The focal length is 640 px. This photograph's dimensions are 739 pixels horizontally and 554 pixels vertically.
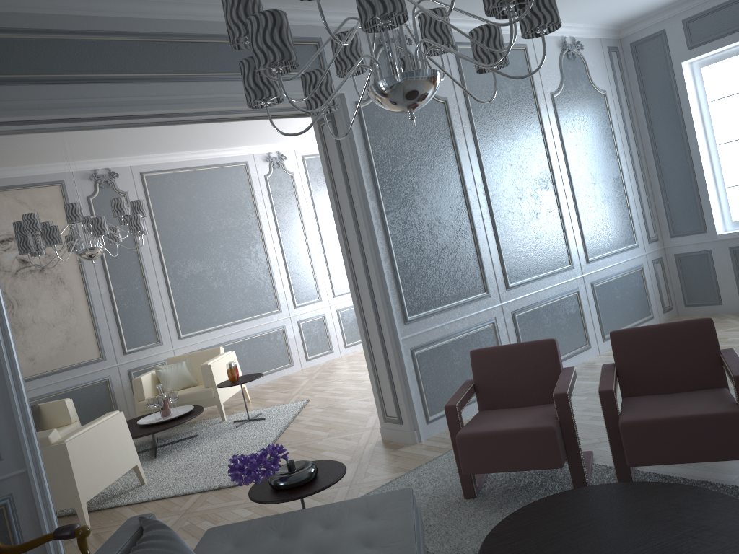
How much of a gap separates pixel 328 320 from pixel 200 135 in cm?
281

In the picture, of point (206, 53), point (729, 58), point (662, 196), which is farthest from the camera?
point (662, 196)

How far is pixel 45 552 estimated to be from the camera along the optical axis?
2.74 metres

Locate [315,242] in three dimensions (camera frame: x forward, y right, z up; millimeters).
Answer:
(8052, -677, 300)

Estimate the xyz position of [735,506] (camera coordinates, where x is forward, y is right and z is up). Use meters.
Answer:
(1.98, 1.14, -0.74)

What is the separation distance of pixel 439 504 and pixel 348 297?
210 inches

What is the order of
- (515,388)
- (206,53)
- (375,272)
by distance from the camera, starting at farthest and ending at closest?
(375,272)
(206,53)
(515,388)

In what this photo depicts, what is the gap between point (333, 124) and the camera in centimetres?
401

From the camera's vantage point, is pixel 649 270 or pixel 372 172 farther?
pixel 649 270

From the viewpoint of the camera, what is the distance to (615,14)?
5.45 m

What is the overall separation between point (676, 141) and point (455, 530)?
14.7 ft

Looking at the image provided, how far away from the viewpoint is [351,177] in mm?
3992

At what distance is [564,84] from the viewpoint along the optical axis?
538cm

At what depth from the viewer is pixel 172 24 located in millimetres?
3354

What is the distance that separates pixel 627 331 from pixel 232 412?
4.22 meters

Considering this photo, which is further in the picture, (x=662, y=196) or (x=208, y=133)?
(x=208, y=133)

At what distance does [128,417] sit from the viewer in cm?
649

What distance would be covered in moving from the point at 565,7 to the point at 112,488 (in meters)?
4.88

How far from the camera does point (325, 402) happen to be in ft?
18.7

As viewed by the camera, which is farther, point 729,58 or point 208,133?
point 208,133

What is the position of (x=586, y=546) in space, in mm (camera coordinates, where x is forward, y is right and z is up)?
(1944, 659, -853)

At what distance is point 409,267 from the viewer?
163 inches

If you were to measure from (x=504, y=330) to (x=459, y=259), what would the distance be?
0.64 metres
